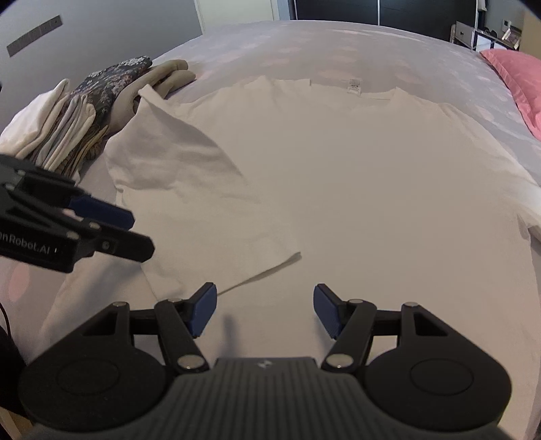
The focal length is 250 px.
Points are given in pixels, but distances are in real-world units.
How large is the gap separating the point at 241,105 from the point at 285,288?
0.328 m

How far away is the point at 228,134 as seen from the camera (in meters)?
0.332

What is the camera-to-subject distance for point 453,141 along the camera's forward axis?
288mm

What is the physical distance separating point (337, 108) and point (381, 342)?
0.346m

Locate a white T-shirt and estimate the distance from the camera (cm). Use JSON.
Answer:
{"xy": [338, 190], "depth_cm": 25.1}

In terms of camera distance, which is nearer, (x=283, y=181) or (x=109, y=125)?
(x=283, y=181)

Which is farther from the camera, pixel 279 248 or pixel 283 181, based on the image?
pixel 283 181

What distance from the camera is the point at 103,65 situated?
1.274 m

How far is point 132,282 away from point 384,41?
3.501ft

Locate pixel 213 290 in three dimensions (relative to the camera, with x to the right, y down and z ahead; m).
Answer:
(-0.028, 0.032, 0.125)

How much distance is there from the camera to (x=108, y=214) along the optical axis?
173 mm

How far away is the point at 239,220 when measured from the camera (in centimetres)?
24.2

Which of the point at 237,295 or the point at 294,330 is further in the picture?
the point at 237,295

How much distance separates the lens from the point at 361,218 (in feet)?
0.740

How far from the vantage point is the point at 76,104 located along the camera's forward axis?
1.067 feet

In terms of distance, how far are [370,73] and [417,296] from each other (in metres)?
0.516

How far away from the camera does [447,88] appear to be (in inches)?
16.56

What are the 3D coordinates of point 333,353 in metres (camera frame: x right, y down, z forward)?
(0.018, 0.034, 0.060)

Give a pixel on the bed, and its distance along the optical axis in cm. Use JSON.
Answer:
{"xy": [271, 44], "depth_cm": 70.3}
